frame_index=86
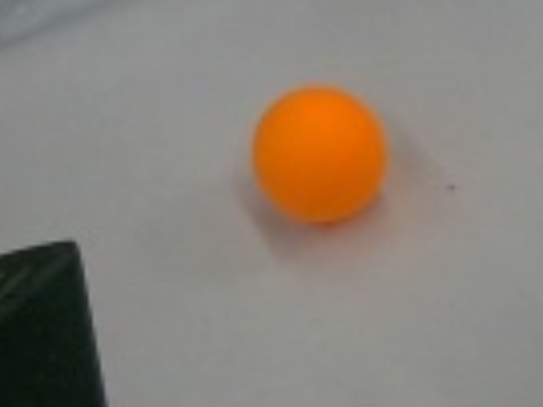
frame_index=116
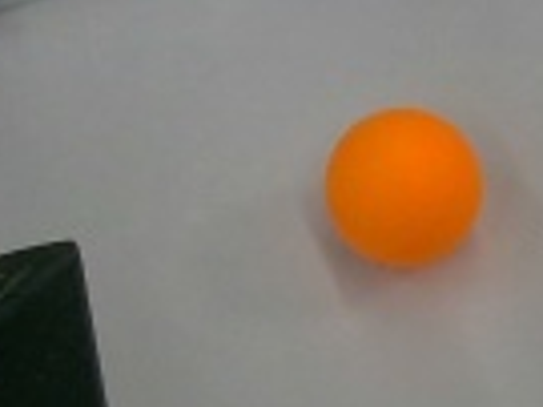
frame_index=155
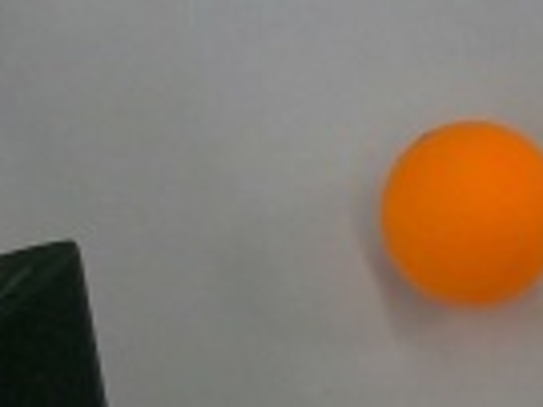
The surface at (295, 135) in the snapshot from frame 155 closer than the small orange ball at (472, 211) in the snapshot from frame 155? No
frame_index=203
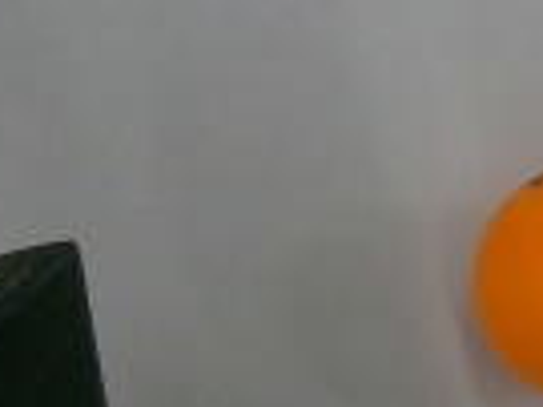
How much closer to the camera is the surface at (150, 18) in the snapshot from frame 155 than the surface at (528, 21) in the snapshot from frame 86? 7.5 cm
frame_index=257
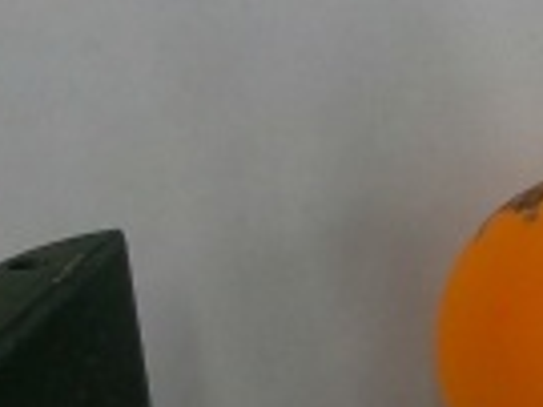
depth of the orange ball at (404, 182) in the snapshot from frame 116 21.0 cm
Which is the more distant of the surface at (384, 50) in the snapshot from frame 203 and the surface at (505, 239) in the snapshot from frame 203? The surface at (384, 50) in the snapshot from frame 203
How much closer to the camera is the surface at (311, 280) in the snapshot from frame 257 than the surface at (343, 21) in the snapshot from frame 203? 5.8 cm
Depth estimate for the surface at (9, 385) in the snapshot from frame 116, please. 7.7 cm
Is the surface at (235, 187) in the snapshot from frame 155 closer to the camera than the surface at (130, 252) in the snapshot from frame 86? Yes
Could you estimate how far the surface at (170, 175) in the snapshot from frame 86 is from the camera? 30.1 cm
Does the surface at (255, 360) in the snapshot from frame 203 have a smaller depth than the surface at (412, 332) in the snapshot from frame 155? Yes
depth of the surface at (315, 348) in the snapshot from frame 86 25.1 cm
